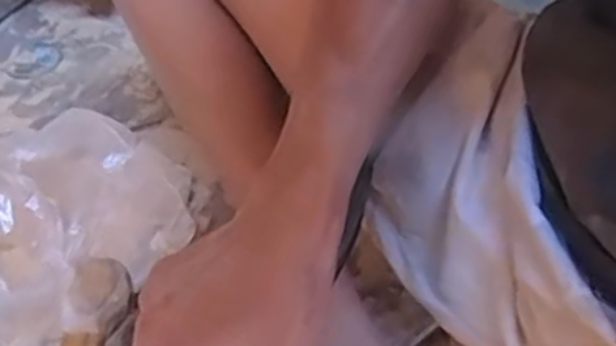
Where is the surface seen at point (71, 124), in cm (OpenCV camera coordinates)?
(-27.1, -5.5, 85.8)

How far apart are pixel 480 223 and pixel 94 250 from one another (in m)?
0.51

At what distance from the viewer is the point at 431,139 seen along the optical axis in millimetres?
501

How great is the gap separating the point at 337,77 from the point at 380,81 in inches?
0.97

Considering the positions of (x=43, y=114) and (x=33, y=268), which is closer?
(x=33, y=268)

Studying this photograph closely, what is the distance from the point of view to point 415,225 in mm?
536

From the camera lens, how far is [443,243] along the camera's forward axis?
516 millimetres

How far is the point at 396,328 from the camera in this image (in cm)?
80.1

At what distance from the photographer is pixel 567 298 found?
385mm

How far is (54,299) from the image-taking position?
81.3 centimetres

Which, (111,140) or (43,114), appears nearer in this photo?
(111,140)

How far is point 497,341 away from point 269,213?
0.649ft

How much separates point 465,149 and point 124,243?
1.542 ft

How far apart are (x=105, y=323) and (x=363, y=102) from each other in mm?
268

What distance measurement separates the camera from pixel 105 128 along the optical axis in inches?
33.75

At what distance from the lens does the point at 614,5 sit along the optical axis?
331 millimetres

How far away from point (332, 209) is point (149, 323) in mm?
110

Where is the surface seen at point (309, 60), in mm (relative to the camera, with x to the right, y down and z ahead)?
(1, -66, 446)

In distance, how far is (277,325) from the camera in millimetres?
384

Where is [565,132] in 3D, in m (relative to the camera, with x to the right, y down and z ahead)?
(0.132, -0.021, 0.404)
